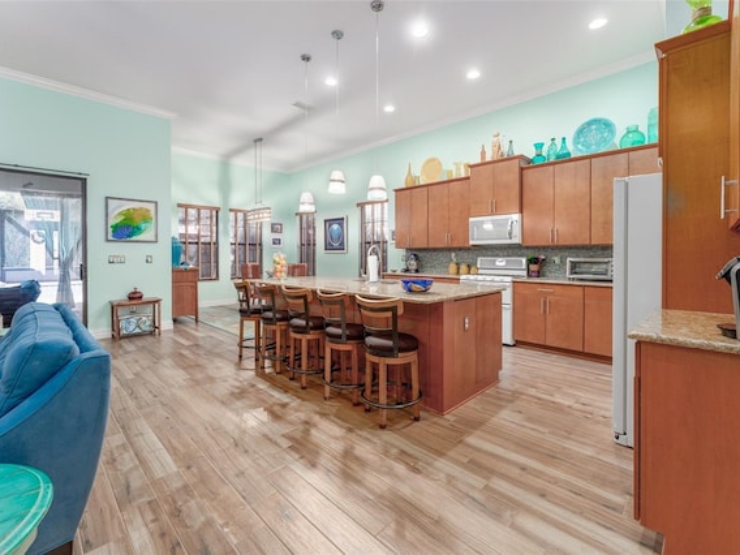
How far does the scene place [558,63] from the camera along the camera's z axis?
4024mm

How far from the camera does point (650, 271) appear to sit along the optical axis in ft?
7.13

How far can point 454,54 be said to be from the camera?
387cm

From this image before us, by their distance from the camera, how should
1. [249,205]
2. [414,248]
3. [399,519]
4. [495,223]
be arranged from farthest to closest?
[249,205], [414,248], [495,223], [399,519]

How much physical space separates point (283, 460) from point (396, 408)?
82 centimetres

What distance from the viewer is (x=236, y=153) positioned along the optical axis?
7.84 m

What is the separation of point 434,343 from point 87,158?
5.59 metres

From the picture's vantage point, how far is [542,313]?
14.0 feet

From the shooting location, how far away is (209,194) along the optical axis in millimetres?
8091

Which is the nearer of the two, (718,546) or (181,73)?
(718,546)

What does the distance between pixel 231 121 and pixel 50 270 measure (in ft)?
11.4

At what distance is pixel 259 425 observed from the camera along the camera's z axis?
101 inches

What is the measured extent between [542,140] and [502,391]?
3562 mm

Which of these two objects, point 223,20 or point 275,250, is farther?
point 275,250

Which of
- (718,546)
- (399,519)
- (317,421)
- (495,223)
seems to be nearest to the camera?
(718,546)

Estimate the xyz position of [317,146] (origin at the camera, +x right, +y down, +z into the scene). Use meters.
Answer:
(-1.10, -2.76, 7.29)

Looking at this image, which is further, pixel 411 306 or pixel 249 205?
pixel 249 205

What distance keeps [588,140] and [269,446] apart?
4.86m

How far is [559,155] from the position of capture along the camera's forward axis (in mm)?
4303

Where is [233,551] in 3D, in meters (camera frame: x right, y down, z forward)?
(-0.57, 1.15, 1.46)

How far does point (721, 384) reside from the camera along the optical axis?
116 centimetres

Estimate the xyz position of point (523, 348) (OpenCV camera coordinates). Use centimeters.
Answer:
(205, 95, 450)

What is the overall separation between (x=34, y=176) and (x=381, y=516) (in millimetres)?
5974
